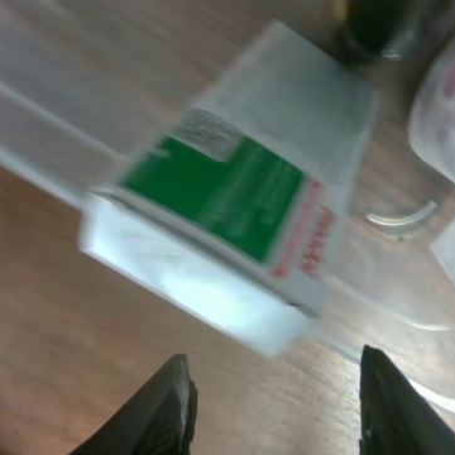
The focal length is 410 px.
Query: If we only count the gripper's forward direction, how far is the container at pixel (52, 84) from the fingertips?
a. 3.9 centimeters
b. 13.8 centimeters
c. 7.3 centimeters
d. 2.1 centimeters
Result: b
Query: How far above or below the gripper's pointing line does the container at pixel (52, 84) sit in the in-hand camera?
a. down 5.1 centimeters
b. up 5.1 centimeters
Result: b
Query: Is the container at pixel (52, 84) left or right of the robot hand?
a. right
b. left
Result: b
